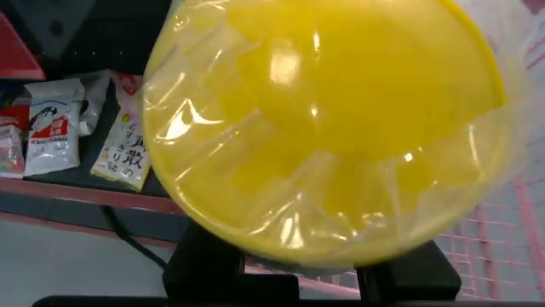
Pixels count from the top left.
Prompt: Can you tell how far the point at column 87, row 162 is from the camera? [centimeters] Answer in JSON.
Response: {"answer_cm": 61.4}

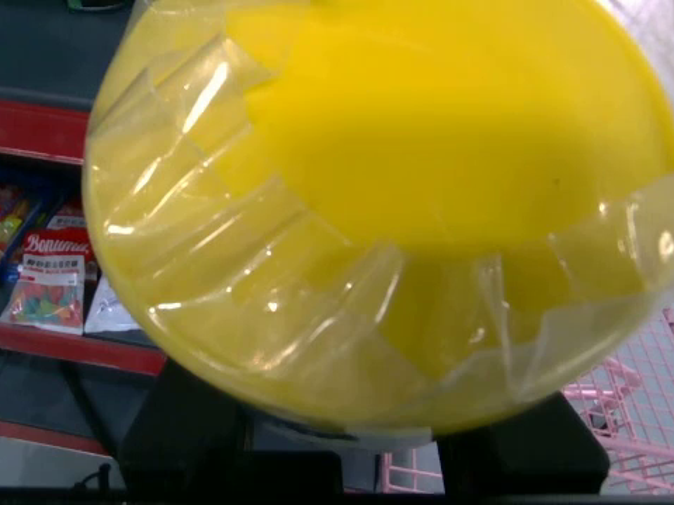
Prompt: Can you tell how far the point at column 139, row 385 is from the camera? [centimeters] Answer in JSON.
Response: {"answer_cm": 100.1}

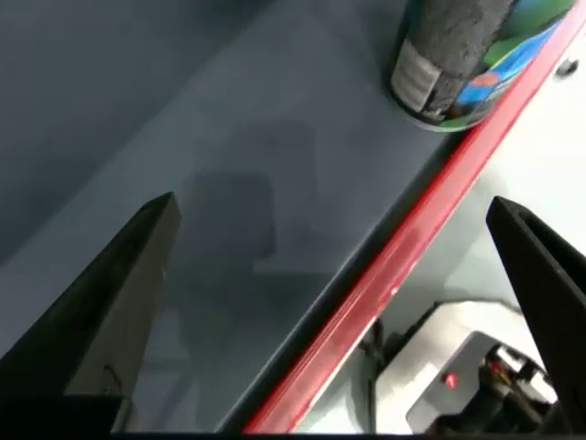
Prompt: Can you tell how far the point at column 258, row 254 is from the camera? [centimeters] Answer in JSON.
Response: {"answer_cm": 20.3}

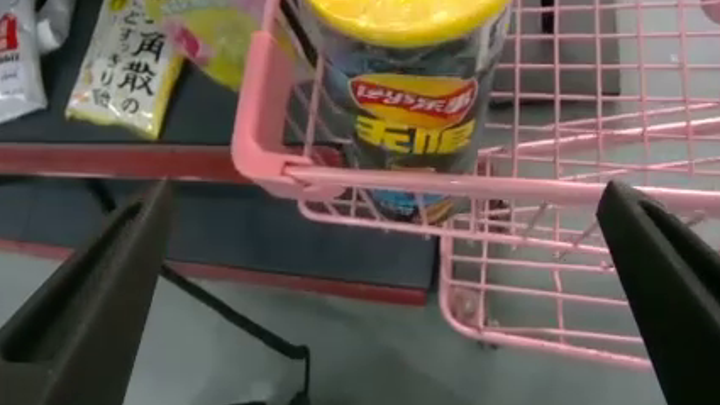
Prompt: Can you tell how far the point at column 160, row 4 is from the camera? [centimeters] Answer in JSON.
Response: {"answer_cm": 48.1}

